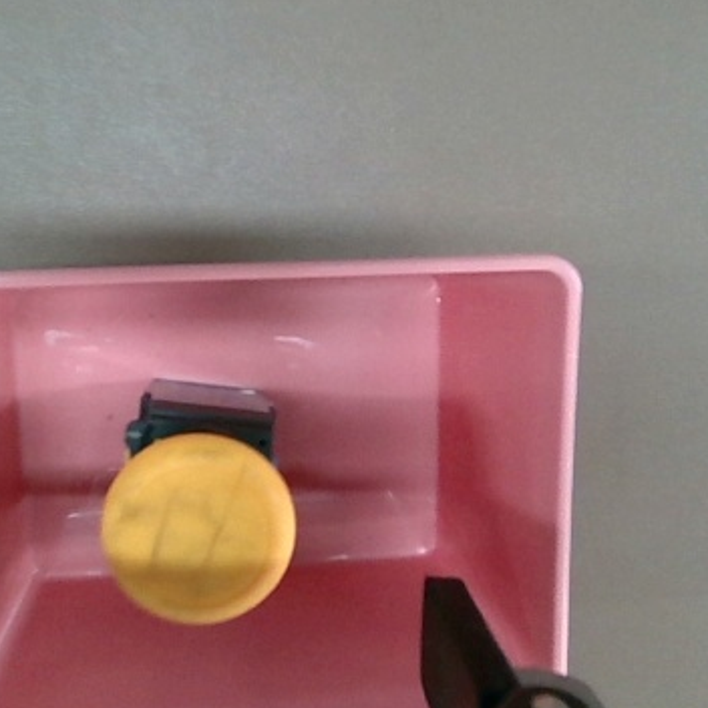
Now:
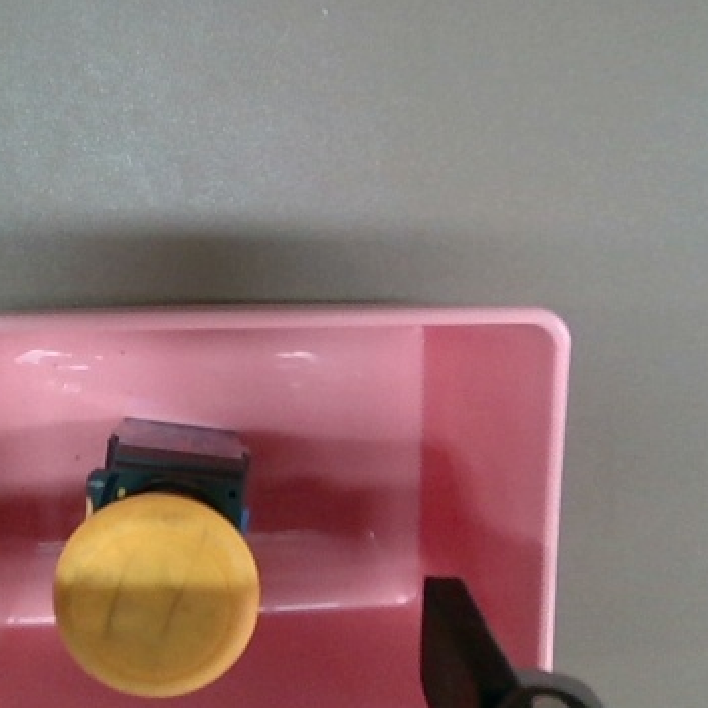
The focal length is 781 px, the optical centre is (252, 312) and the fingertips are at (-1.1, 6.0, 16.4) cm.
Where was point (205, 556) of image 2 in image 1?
[244, 490]
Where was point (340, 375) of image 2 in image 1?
[359, 332]
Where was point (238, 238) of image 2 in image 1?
[260, 205]
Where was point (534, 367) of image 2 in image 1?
[547, 317]
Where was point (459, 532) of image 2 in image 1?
[476, 482]
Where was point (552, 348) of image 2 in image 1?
[564, 297]
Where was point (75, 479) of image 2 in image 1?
[109, 438]
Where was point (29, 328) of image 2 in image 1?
[66, 285]
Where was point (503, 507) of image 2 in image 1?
[519, 461]
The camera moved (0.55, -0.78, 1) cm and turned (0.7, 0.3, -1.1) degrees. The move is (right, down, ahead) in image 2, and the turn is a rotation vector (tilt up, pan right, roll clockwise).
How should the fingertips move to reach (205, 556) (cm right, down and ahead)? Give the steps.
Same point in image 1: (244, 490)
Lens distortion: small
Corrected for the turn = (244, 490) rotated by (-0.7, -0.3, 1.1) degrees = (236, 500)
Shift in y = 500 - 556 = -56 px
Pixels from centre = 500 - 312 = 188 px
Depth = (focal length * move down - pixels from centre * move ahead) / shift = (781 * (-0.78) - 188 * 1) / (-56) = (-609.18 - 188) / (-56) = -797.18 / (-56) = 14.2 cm
Right of the camera = (x - centre x) * depth / focal length = (205 - 252) * 14.2 / 781 = -0.9 cm
Down from the camera = (y - centre y) * depth / focal length = (556 - 312) * 14.2 / 781 = 4.4 cm
Offset = (right, down, depth) - fingertips = (-0.9, 4.4, 14.2) - (-1.1, 6.0, 16.4) = (0.2, -1.6, -2.2) cm
Between the fingers? maybe
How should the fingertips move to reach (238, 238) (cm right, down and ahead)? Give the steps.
Same point in image 1: (260, 205)
Lens distortion: small
Corrected for the turn = (260, 205) rotated by (-0.7, -0.3, 1.1) degrees = (258, 215)
Shift in y = 215 - 238 = -23 px
Pixels from centre = 215 - 312 = -97 px
Depth = (focal length * move down - pixels from centre * move ahead) / shift = (781 * (-0.78) - (-97) * 1) / (-23) = (-609.18 - (-97)) / (-23) = -512.18 / (-23) = 22.3 cm
Right of the camera = (x - centre x) * depth / focal length = (238 - 252) * 22.3 / 781 = -0.4 cm
Down from the camera = (y - centre y) * depth / focal length = (238 - 312) * 22.3 / 781 = -2.1 cm
Offset = (right, down, depth) - fingertips = (-0.4, -2.1, 22.3) - (-1.1, 6.0, 16.4) = (0.7, -8.1, 5.9) cm
Between the fingers? no
